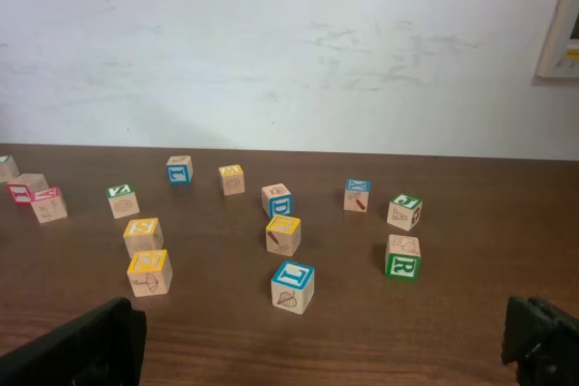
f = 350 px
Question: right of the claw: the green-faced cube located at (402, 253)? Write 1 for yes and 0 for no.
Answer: 1

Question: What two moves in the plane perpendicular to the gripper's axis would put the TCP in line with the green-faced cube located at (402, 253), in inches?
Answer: right by 3.7 inches and down by 4.9 inches

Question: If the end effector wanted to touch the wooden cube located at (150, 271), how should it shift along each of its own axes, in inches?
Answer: left by 5.6 inches, down by 4.9 inches and forward by 7.2 inches

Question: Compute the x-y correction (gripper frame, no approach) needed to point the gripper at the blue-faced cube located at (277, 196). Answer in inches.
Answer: left by 1.5 inches and down by 4.5 inches

